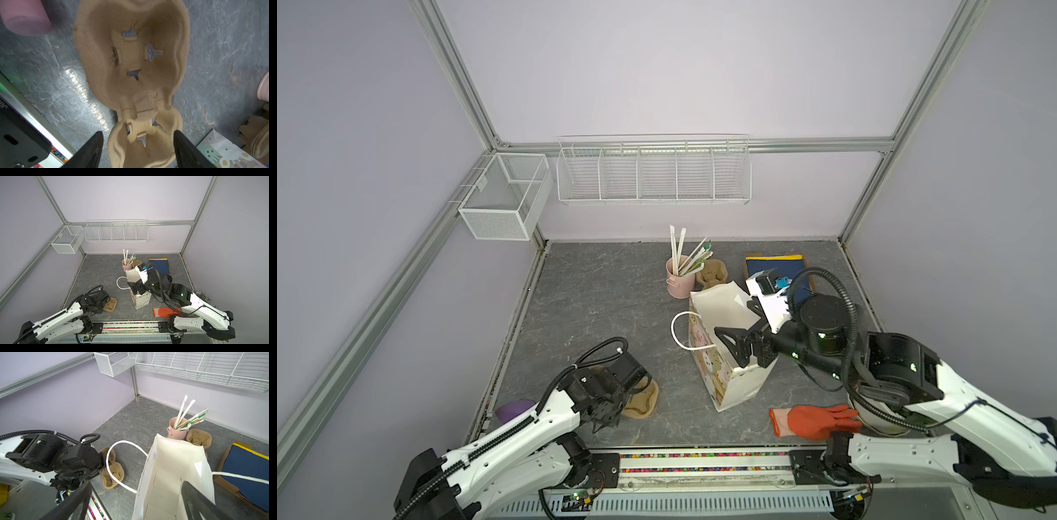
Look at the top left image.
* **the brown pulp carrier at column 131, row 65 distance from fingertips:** 8.3 cm.
